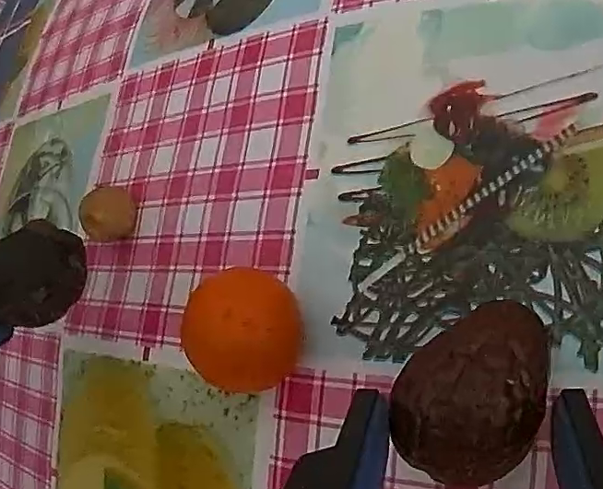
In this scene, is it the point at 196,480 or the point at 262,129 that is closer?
the point at 196,480

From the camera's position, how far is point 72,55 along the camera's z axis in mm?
314

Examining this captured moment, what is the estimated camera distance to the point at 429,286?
0.153 meters

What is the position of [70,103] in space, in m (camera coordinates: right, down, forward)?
(-0.135, -0.077, 0.297)

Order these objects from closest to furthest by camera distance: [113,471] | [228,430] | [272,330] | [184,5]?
[272,330]
[228,430]
[113,471]
[184,5]

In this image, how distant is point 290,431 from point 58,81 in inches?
10.25

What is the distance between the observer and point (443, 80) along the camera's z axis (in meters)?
0.168

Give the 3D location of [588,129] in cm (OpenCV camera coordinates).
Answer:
(7.8, -3.3, 13.9)

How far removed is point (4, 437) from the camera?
10.17 inches

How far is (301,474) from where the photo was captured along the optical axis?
0.288 ft

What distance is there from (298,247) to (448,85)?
69 mm

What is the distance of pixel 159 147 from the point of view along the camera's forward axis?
0.237 m

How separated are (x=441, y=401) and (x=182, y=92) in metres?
0.184

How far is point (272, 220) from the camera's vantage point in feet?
0.626

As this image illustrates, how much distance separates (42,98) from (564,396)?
33.4 centimetres

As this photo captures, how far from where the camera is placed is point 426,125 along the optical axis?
0.168 metres

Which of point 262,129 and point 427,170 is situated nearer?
point 427,170

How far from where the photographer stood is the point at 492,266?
145mm

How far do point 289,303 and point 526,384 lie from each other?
0.245 feet

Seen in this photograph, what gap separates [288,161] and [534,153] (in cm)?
8.4

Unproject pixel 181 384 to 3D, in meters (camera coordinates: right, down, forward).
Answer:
(-0.044, 0.048, 0.195)

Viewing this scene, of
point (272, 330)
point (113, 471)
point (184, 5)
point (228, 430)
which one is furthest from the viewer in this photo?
point (184, 5)
